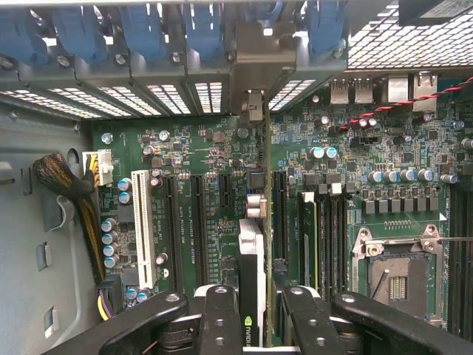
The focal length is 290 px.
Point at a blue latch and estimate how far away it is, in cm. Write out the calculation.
Pixel: (140, 29)
Opposite edges: (125, 37), (161, 29)
Size in the image = √((161 - 125)² + (37 - 29)²) = 37 px
Physical size ≈ 1.2 cm
Distance from the camera = focal length · physical size / size in the image = 290 · 1.2 / 37 = 9.4 cm
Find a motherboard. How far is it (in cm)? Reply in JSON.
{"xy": [192, 148], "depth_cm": 21.8}
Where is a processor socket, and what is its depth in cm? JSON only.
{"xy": [399, 273], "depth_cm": 23.2}
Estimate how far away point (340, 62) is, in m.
0.111
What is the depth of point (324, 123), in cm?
21.8
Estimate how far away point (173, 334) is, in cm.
9.4
